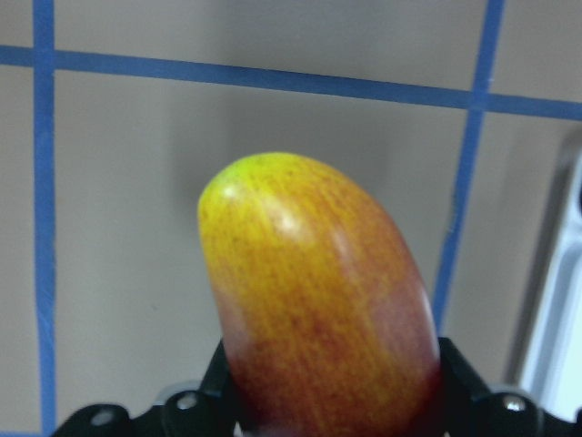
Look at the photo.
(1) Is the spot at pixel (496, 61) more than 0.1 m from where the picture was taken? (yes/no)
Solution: yes
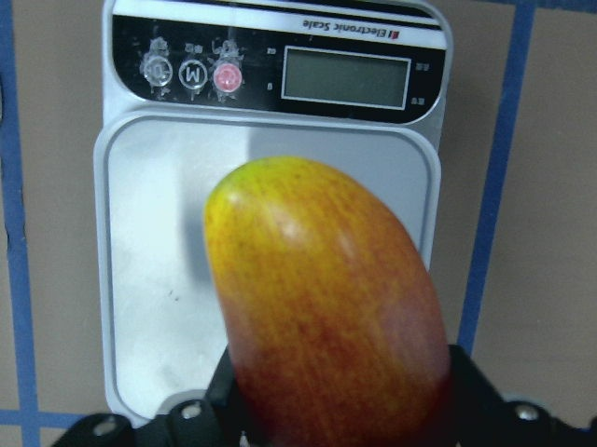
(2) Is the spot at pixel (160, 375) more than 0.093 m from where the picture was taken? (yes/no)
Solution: yes
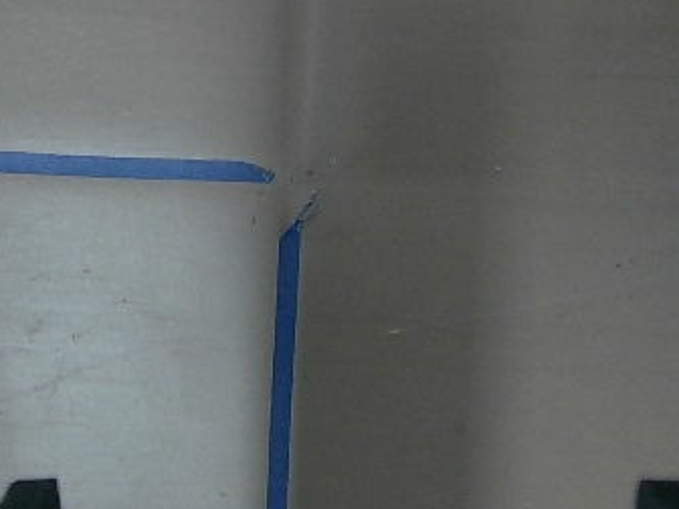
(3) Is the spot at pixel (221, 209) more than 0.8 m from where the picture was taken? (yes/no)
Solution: no
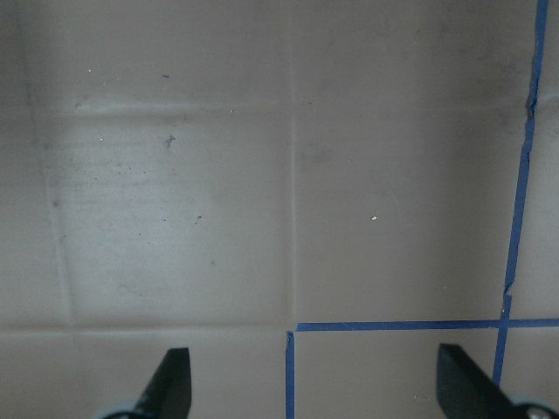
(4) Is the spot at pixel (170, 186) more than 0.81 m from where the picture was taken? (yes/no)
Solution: no
